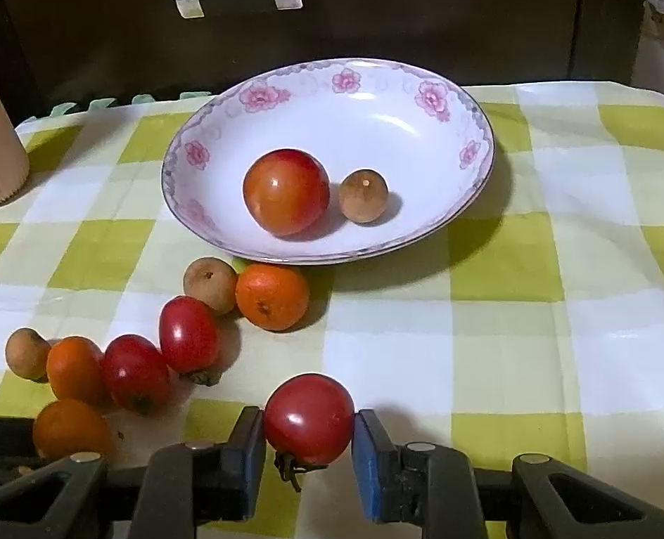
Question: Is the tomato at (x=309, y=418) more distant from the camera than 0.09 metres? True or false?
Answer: true

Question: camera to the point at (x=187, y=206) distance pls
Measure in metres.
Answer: 0.273

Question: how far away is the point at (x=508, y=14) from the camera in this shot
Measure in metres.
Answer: 0.312

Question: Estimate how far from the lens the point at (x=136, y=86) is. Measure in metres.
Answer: 0.408

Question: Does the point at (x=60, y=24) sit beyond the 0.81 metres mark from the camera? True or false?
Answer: false

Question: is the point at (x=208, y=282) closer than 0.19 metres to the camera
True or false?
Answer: false

